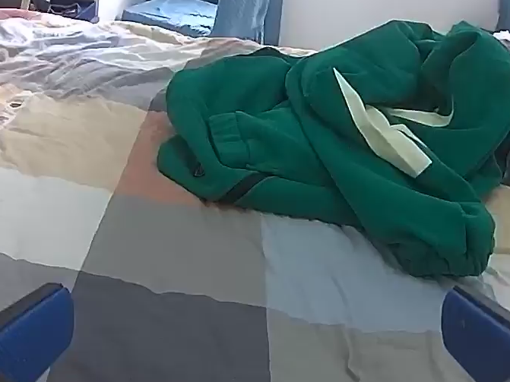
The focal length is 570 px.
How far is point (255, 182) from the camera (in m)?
0.717
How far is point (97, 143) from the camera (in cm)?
82.3
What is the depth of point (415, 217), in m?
0.647
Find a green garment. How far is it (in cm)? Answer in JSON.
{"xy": [388, 135], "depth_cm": 72.6}
